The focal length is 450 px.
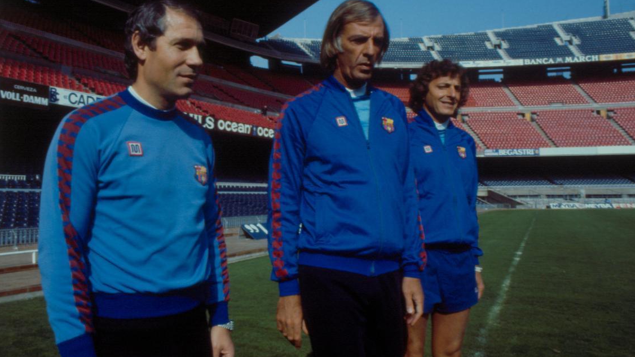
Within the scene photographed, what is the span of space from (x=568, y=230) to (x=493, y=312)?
12.9 m

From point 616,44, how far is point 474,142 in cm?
4607

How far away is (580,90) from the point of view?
136 feet

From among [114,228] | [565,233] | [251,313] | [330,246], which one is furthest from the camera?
[565,233]

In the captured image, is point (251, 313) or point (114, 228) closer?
point (114, 228)

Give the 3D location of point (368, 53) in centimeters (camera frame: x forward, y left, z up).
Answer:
(210, -24, 58)

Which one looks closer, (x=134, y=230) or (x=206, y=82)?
(x=134, y=230)

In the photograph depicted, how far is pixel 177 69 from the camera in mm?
1739

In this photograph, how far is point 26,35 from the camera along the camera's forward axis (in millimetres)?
20939

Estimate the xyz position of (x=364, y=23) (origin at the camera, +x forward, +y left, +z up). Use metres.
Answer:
(2.08, -0.22, 0.71)

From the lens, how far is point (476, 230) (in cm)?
288

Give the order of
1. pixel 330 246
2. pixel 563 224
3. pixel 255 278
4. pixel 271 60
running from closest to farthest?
pixel 330 246 < pixel 255 278 < pixel 563 224 < pixel 271 60

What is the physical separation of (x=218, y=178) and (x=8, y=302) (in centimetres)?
1945

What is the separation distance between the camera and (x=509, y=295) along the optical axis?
668 centimetres

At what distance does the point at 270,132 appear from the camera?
2422cm

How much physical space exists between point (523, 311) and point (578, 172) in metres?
38.6

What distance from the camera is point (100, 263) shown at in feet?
5.02

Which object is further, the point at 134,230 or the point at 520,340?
the point at 520,340

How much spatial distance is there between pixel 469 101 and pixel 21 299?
133 ft

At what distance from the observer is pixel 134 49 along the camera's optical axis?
1.75m

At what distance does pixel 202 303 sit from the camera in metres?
1.80

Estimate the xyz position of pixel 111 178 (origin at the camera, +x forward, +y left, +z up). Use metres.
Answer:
(1.53, 0.69, 0.00)

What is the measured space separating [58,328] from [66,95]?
16429mm
